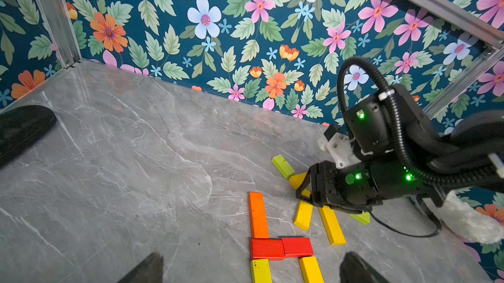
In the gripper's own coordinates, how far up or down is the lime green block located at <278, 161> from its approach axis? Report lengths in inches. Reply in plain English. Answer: The up/down offset of the lime green block located at <278, 161> from the tool axis, in the gripper's own frame, is 5.5 inches down.
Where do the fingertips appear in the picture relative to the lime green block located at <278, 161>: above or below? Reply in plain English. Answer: The fingertips appear below the lime green block located at <278, 161> in the picture.
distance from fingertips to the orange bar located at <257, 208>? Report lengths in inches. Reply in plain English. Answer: The orange bar located at <257, 208> sits 10.9 inches from the gripper's fingertips.
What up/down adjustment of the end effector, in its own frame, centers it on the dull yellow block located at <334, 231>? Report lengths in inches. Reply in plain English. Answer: The up/down offset of the dull yellow block located at <334, 231> from the tool axis, in the gripper's own frame, is 8.8 inches down.
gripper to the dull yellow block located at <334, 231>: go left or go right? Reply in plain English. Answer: To reach the dull yellow block located at <334, 231>, the hand has to go right.
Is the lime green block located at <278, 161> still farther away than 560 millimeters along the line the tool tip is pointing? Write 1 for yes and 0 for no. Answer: 0
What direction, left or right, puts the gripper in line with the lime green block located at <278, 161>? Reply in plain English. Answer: In this image, the lime green block located at <278, 161> sits on the gripper's right.
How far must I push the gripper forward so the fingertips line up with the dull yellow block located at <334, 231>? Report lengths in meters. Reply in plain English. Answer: Counting only the direction the gripper points, the dull yellow block located at <334, 231> is ahead of the jaw tips by 0.220 meters.
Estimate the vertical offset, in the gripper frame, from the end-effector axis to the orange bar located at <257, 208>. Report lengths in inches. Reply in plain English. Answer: The up/down move of the end effector in its own frame that lines it up with the orange bar located at <257, 208> is 6.5 inches down.
